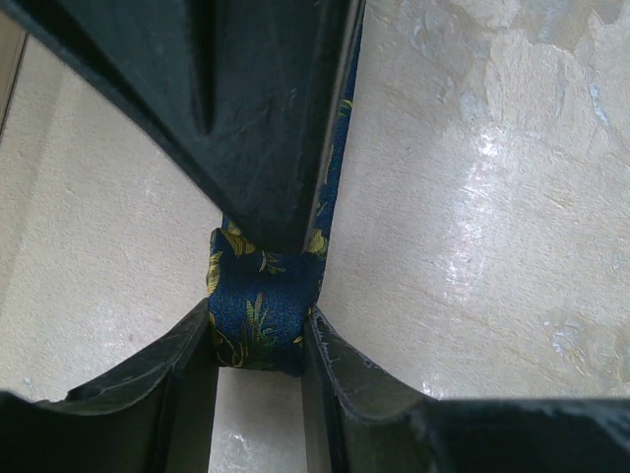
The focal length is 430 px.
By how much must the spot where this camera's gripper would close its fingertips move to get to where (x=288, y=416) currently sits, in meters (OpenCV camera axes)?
(0.009, 0.040, 0.007)

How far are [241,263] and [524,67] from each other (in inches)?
4.90

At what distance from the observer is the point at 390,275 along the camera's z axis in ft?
0.514

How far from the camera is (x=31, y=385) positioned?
0.153 m

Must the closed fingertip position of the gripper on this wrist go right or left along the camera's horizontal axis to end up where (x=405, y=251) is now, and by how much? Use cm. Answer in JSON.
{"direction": "right", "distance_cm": 5.1}

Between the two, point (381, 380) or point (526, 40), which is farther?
point (526, 40)

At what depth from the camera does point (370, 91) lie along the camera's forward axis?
0.522 ft

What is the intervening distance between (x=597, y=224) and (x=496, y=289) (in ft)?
0.139

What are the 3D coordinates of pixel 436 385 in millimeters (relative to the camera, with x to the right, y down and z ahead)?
(43, 53, 155)

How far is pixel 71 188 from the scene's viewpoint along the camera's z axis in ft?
0.513

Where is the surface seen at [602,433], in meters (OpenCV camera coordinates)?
(0.022, 0.015, 0.033)

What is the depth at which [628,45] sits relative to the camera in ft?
0.526

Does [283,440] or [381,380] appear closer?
[381,380]

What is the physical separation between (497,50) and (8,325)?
212mm

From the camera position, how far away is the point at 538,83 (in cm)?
16.0

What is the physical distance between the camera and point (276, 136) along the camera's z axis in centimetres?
6.9

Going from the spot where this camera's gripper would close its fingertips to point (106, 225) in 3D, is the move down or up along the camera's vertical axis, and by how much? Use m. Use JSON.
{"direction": "up", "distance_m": 0.029}

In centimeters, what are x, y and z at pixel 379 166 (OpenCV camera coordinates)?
(2.3, -2.6, 15.8)

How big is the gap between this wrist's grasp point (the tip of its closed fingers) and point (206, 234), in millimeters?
35

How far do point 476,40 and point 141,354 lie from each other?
154 mm

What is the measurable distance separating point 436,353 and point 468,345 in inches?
0.45

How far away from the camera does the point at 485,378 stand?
156 mm

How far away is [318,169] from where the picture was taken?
0.246 ft
